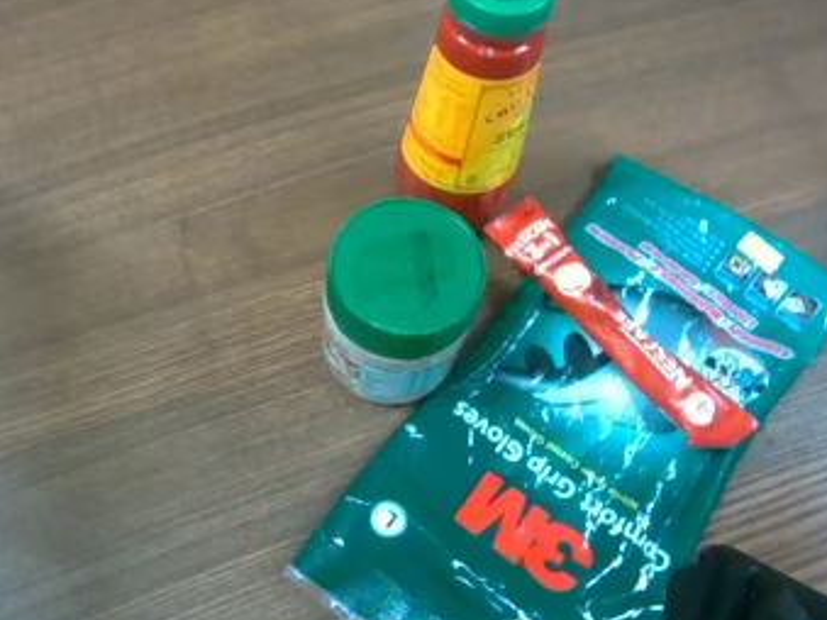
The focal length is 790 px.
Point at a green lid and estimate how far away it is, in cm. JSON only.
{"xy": [403, 277], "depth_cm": 32.5}
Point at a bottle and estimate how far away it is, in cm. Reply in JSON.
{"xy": [459, 155], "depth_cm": 36.6}
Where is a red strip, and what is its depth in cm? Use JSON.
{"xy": [703, 411], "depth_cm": 37.1}
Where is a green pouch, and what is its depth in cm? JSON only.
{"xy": [496, 547], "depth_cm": 34.2}
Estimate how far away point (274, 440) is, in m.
0.38
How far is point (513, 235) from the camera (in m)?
0.40
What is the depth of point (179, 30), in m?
0.50
